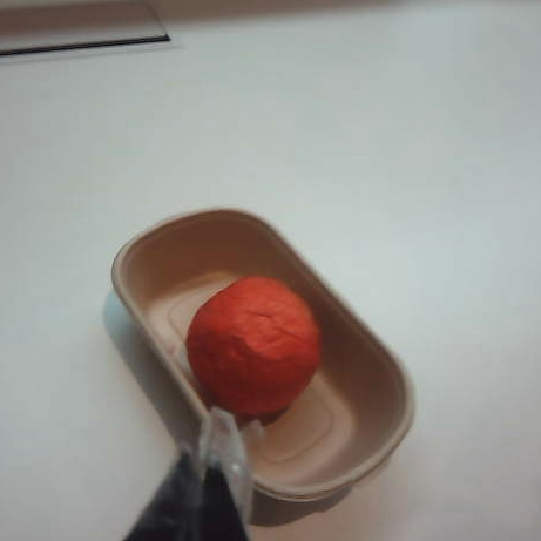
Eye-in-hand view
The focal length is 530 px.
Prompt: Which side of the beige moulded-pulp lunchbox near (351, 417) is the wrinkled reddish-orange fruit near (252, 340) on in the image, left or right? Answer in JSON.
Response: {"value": "left"}

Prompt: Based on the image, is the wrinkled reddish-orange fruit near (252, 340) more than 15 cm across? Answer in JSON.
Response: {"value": false}

